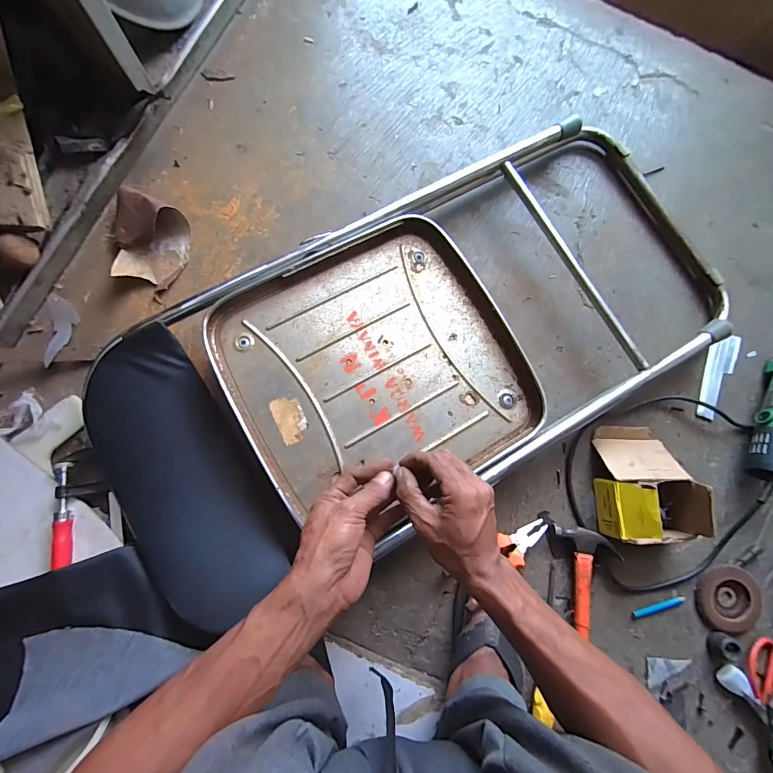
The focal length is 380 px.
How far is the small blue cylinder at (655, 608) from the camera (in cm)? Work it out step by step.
Edge pixels: (631, 616), (685, 599)
Real span ≈ 8.3 cm
Span in the image = sqrt((685 - 631)^2 + (616 - 599)^2) = 57 px
Depth = focal length * real span / span in the image = 380 * 8.3 / 57 = 55.3 cm
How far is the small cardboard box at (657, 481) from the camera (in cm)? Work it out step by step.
Edge pixels: (592, 489), (712, 489)
Real span ≈ 17.2 cm
Span in the image = 712 - 592 = 120 px
Depth = focal length * real span / span in the image = 380 * 17.2 / 120 = 54.5 cm
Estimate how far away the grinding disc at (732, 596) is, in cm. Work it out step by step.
Edge pixels: (730, 565), (731, 636)
Real span ≈ 10.6 cm
Span in the image = sqrt((731 - 730)^2 + (636 - 565)^2) = 71 px
Depth = focal length * real span / span in the image = 380 * 10.6 / 71 = 56.7 cm
